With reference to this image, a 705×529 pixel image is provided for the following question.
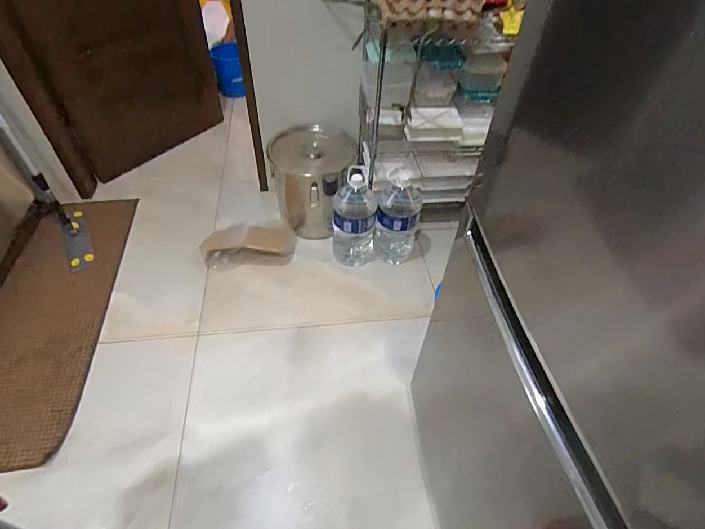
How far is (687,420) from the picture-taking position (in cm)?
83.5

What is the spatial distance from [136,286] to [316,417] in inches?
36.13

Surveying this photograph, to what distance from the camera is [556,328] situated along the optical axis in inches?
54.15

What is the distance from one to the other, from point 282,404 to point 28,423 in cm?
79.6

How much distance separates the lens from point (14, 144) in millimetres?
1676

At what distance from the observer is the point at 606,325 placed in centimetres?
132.5

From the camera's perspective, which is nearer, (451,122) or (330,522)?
(330,522)

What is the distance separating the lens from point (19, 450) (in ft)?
4.00

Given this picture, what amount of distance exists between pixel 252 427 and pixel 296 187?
894 mm

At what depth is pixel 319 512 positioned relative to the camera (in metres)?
1.10

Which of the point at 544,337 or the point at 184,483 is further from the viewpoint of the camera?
the point at 544,337

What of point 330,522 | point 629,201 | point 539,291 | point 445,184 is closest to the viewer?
point 330,522

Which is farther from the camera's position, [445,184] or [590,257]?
[445,184]

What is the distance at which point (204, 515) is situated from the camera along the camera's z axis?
3.602ft

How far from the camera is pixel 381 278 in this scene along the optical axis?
1.64m

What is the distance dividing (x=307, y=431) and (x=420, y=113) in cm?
115.4

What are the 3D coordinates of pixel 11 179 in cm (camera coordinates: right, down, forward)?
(-141.6, -35.4, 170.1)

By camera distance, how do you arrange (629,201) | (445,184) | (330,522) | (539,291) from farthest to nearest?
(445,184)
(539,291)
(629,201)
(330,522)

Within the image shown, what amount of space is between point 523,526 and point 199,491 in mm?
860

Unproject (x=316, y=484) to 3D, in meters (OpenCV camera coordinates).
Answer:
(-0.103, 0.622, 1.157)

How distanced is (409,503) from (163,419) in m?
0.79

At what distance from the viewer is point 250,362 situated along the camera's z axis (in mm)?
1407

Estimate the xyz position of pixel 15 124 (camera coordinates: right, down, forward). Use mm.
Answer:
(-1428, -593, 1737)
